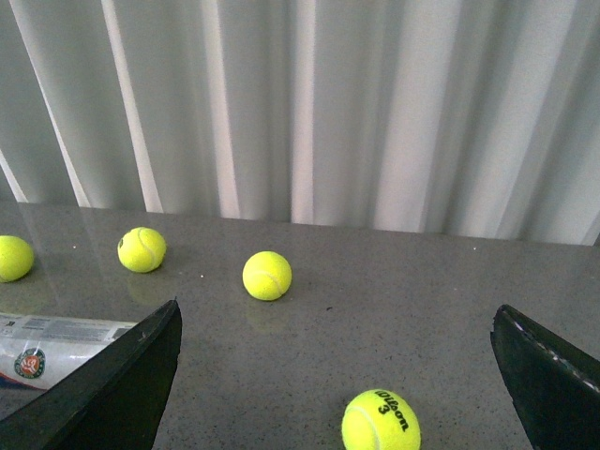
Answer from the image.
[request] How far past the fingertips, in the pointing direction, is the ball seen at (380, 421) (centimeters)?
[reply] Approximately 11.1 centimeters.
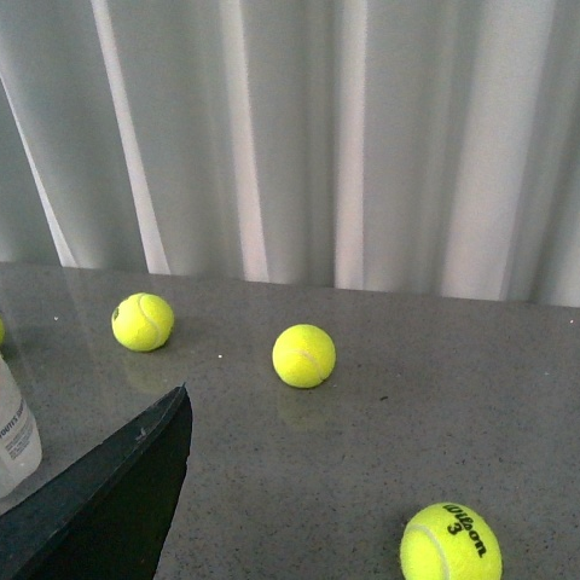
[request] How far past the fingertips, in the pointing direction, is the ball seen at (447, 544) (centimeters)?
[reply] Approximately 10.9 centimeters.
